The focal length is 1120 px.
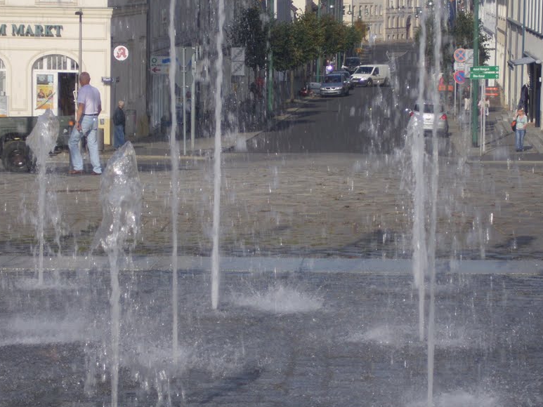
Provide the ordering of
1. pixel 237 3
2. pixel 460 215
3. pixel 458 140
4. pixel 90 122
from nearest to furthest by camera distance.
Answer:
pixel 460 215
pixel 90 122
pixel 458 140
pixel 237 3

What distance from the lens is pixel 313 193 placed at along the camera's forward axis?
1883cm

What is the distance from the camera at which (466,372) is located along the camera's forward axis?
7.57m

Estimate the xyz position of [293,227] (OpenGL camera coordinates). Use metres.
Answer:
(0.28, -0.31, -14.60)

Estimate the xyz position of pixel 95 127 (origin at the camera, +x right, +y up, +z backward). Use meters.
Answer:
(-3.08, 1.33, -19.51)

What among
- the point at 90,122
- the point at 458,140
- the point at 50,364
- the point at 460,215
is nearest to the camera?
the point at 50,364

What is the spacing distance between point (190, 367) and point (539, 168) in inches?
826

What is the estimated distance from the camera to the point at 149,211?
16.2 meters

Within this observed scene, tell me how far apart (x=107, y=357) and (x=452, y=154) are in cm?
2847

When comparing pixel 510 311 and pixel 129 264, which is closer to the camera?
pixel 510 311

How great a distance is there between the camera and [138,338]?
8296 millimetres

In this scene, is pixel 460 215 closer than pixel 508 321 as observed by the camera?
No

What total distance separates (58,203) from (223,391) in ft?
33.1

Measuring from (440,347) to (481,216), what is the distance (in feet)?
26.0

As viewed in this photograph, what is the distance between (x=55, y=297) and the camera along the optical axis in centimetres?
985

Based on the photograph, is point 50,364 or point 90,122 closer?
point 50,364

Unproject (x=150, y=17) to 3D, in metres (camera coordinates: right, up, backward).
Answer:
(-4.76, 7.34, -43.93)

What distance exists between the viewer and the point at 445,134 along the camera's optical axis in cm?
4415

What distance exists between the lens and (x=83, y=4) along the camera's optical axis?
122 feet

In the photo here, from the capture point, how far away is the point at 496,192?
19.4 m

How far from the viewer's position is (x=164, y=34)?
1855 inches

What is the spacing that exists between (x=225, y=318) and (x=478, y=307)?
2211 millimetres

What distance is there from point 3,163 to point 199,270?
13348mm
